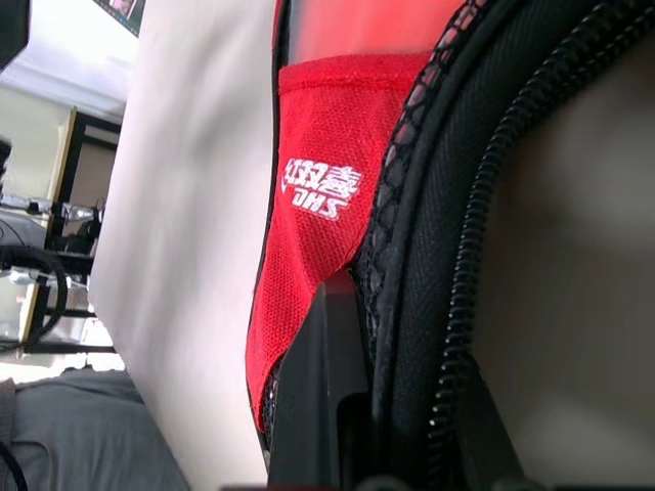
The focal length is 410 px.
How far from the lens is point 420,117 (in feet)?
0.227

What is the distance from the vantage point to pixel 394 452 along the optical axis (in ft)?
0.201

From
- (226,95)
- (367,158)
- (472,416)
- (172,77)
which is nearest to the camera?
(472,416)

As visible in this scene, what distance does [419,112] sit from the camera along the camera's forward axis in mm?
70

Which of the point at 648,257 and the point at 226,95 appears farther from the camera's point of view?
the point at 226,95

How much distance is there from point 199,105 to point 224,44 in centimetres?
5.5

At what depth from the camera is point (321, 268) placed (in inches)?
4.39

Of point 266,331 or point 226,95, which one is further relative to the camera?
point 226,95

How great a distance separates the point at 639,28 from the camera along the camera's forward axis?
2.72 inches

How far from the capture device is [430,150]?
0.215 ft

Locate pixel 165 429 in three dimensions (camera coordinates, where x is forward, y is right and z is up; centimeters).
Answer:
(30.0, -11.8, -13.8)

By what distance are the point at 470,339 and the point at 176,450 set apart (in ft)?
0.919

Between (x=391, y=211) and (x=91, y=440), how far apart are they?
1.906ft

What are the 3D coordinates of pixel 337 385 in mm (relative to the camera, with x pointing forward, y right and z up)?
(61, 2, -21)

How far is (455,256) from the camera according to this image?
6.2cm

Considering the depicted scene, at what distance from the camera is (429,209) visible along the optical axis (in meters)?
0.064

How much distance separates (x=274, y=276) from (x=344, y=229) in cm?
3.0

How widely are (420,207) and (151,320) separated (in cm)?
33.9

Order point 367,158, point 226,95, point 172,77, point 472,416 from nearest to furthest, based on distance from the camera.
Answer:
point 472,416 < point 367,158 < point 226,95 < point 172,77

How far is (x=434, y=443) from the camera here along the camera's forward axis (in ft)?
0.197

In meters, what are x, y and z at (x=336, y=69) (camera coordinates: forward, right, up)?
(0.122, 0.004, 0.053)

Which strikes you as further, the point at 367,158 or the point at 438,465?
the point at 367,158
